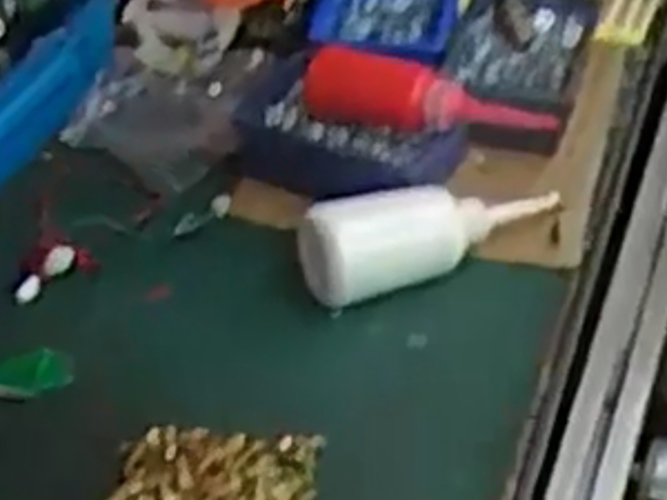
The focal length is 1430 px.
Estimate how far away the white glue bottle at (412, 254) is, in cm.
91.3
